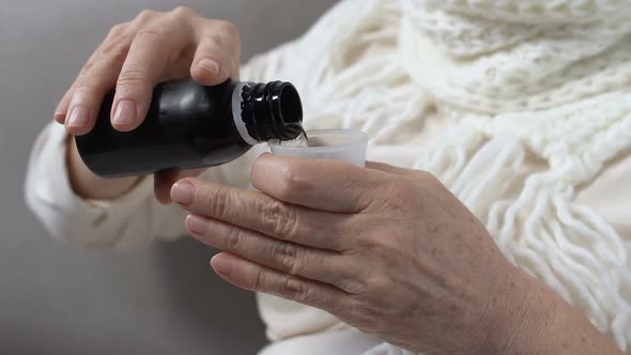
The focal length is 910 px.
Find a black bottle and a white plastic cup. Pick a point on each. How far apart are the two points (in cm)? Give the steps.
Black bottle: at (194, 126), depth ≈ 36.9 cm
White plastic cup: at (328, 147), depth ≈ 36.3 cm
Difference in the image plane ≈ 5.5 cm
Depth difference = 36.9 − 36.3 = 0.6 cm
Distance = √(difference in the image plane² + depth difference²) = √(5.5² + 0.6²) = 5.5 cm
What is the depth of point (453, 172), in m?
0.45
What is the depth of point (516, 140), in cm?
44.5
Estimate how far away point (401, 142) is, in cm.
48.8
